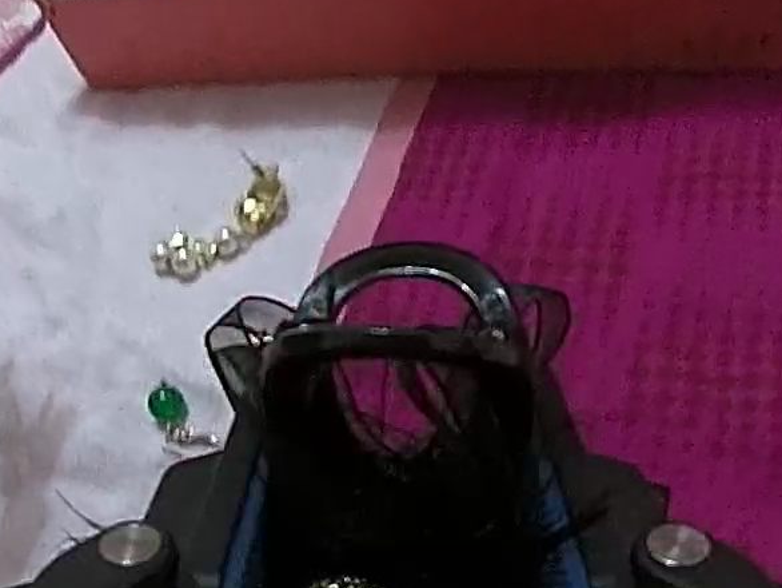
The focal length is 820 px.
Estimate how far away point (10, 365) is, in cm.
22.4
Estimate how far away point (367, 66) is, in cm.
25.3
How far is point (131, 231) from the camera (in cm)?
24.5
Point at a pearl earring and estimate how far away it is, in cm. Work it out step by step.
Location: (218, 229)
Edges: (169, 279), (281, 177)
Span in the image = sqrt((281 - 169)^2 + (279 - 177)^2) = 151 px
Physical span: about 4.4 cm
Distance from the camera = focal length * physical span / span in the image = 820 * 4.4 / 151 = 23.9 cm
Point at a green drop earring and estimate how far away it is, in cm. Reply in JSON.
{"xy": [171, 409], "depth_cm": 19.5}
